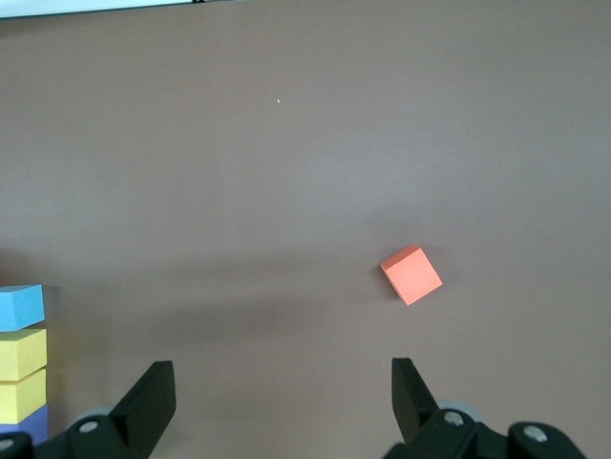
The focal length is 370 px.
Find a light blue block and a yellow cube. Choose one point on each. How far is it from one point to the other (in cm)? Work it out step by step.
Light blue block: at (22, 306), depth ≈ 56.1 cm
Yellow cube: at (24, 346), depth ≈ 55.9 cm
Gap in the image plane ≈ 6.1 cm
Depth gap = 56.1 − 55.9 = 0.2 cm
Total distance = √(gap in the image plane² + depth gap²) = √(6.1² + 0.2²) = 6.1 cm
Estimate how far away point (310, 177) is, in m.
0.585
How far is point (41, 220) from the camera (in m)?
0.597
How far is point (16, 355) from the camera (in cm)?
54.7
